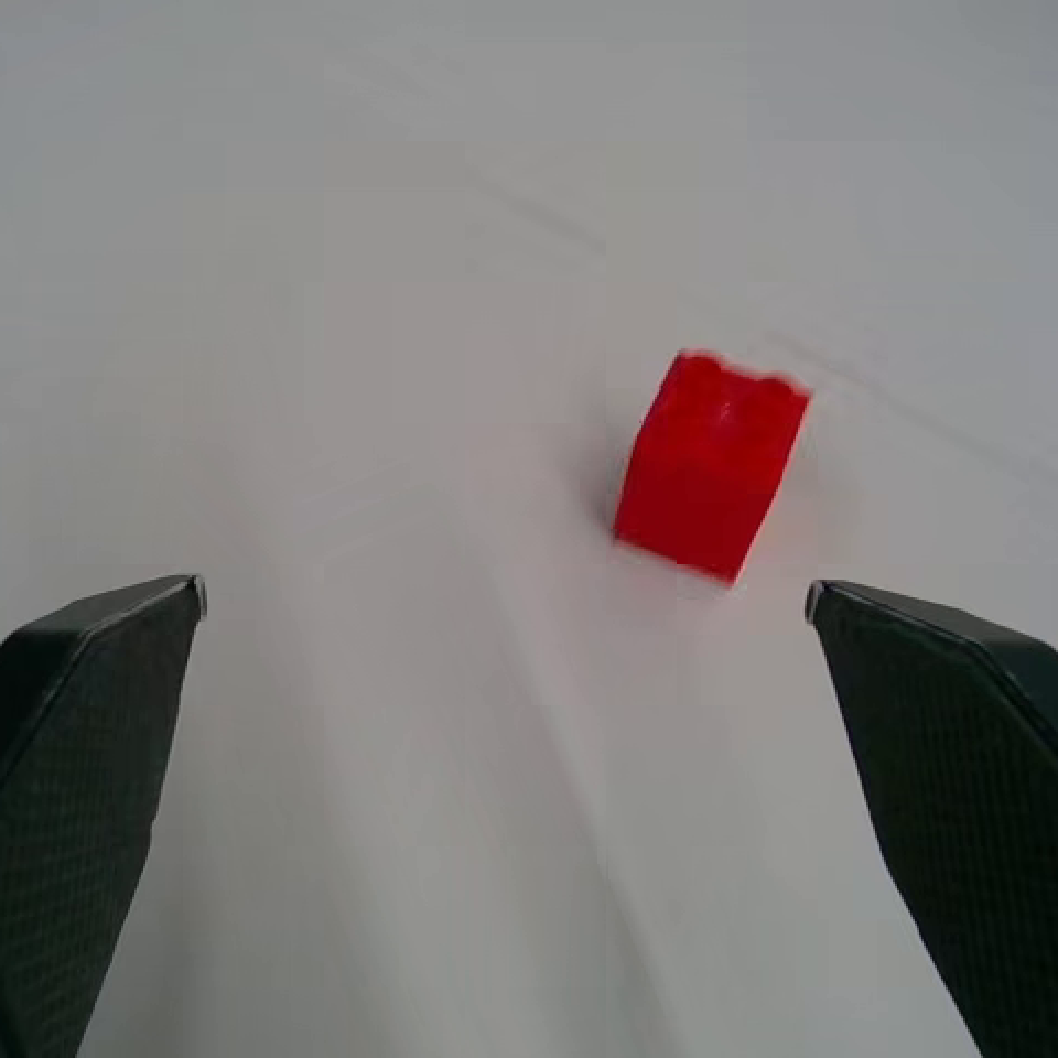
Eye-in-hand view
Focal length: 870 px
| the red cube at pixel 713,466 real width | 3.1cm |
| the red cube at pixel 713,466 length estimate | 4.6cm |
| the red cube at pixel 713,466 depth value | 18.7cm |
